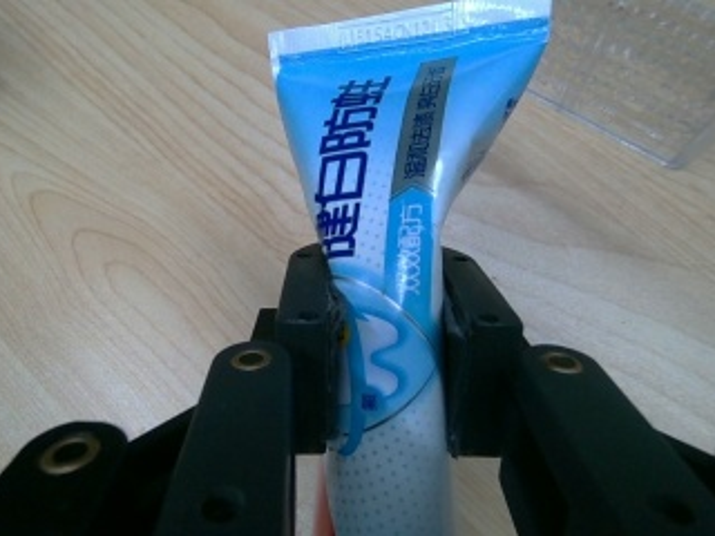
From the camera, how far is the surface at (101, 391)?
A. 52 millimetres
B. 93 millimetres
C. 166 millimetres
C

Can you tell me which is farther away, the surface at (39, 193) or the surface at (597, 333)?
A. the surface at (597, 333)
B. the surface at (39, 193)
B

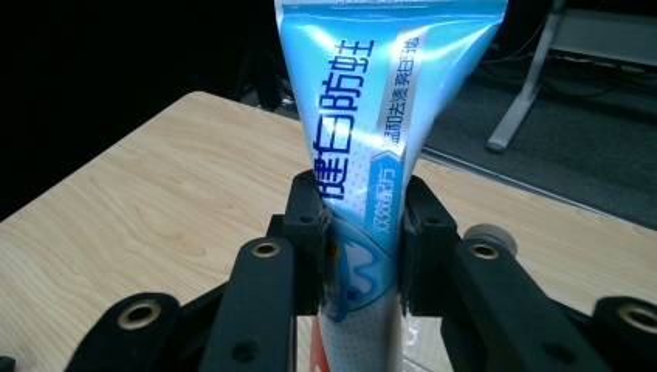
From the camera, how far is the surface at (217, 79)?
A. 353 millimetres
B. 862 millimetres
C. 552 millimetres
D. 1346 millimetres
D

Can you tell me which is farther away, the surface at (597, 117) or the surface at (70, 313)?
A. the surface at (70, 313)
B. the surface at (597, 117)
B

